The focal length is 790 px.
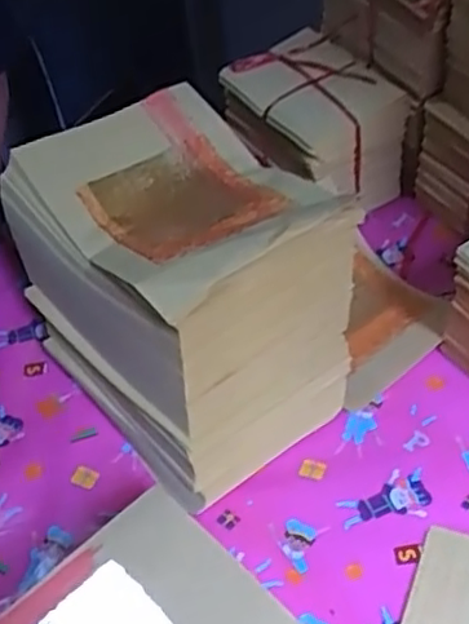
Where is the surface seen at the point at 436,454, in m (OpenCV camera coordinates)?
(0.172, 0.121, 0.666)

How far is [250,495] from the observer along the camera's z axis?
0.653 metres

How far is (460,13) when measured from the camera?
2.303 feet

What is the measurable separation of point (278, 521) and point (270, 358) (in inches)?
5.88

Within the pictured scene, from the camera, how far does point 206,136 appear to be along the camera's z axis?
2.056 feet

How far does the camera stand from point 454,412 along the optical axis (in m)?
0.690

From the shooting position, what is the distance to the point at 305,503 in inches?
25.42

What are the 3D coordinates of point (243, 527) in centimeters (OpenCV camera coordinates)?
(0.8, 17.7, 63.3)

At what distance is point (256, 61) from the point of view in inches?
32.85

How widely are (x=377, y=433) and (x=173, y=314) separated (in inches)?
10.94

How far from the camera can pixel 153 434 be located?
1.993 ft

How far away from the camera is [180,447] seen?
57.5 cm

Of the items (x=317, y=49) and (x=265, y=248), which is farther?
(x=317, y=49)

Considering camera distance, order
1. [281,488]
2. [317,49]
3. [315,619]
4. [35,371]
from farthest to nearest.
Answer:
[317,49]
[35,371]
[281,488]
[315,619]

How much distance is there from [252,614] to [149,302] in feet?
0.687

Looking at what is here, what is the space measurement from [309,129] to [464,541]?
408 mm

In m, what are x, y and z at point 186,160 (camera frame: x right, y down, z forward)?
(-0.036, -0.114, 0.607)

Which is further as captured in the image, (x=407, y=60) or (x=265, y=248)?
(x=407, y=60)

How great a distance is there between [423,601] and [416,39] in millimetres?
491

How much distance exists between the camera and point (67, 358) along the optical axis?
0.696 m

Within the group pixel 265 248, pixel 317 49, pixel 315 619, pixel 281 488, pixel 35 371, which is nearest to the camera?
pixel 265 248

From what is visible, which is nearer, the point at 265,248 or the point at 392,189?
the point at 265,248

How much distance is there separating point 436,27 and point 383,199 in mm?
190
